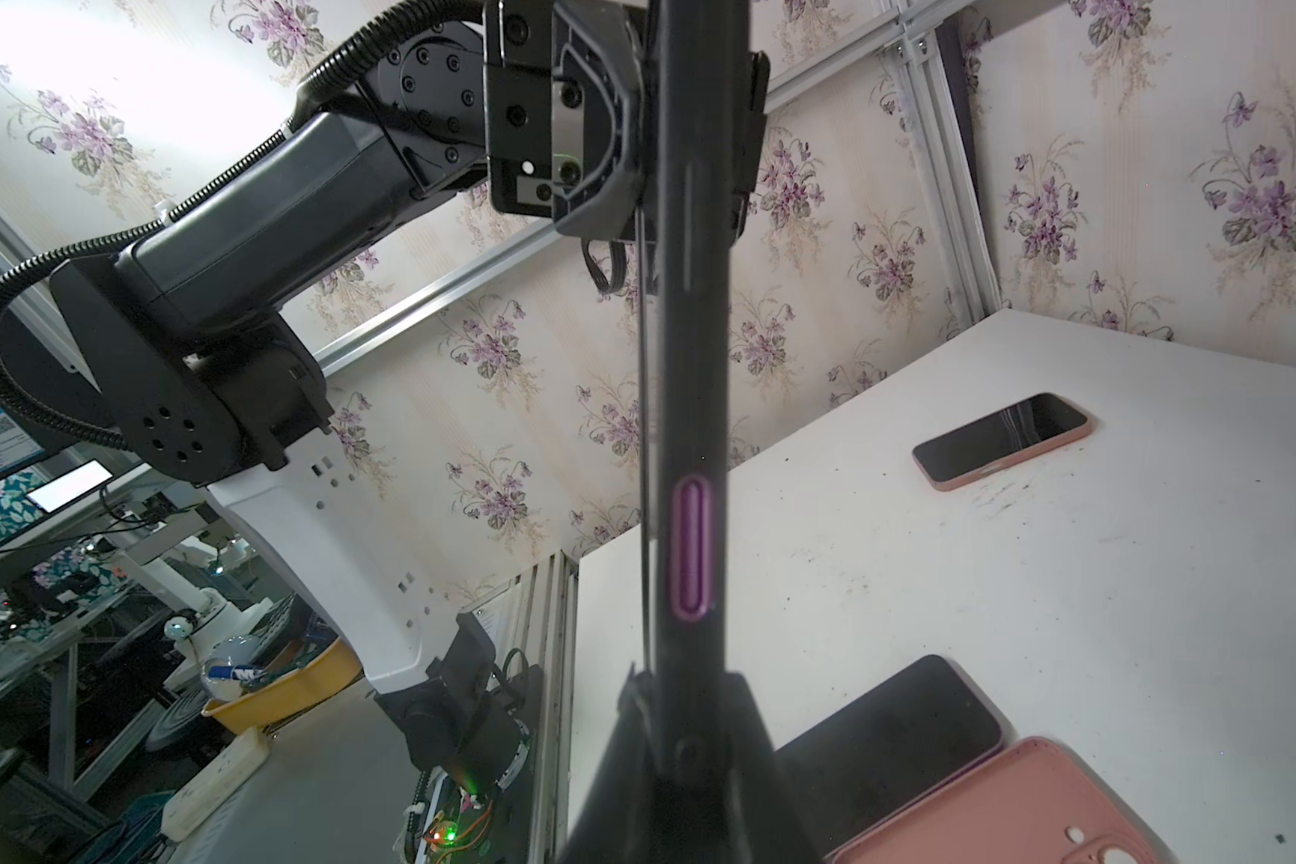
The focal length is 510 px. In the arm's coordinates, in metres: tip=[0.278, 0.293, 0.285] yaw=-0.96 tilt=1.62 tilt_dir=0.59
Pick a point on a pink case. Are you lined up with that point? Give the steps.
Pink case: at (1026, 809)
Where the gripper would land if it went straight down: below the image
Error right in the image ≈ 0.078 m
Error up in the image ≈ 0.106 m
Image right, in the arm's axes = (cos(yaw), sin(yaw)) = (cos(-0.96), sin(-0.96)) = (0.574, -0.819)
Image up, in the arm's axes = (-sin(yaw), cos(yaw)) = (0.819, 0.574)
Move = error right × image right + error up × image up = 0.078 × (0.574, -0.819) + 0.106 × (0.819, 0.574) = (0.132, -0.003) m
New position = tip + move = (0.278, 0.293) + (0.132, -0.003) = (0.410, 0.290) m
Distance to move = √(0.132² + (-0.003)²) = 0.132 m
Lined up (within 0.02 m)? 0.132 ≥ 0.02, so no
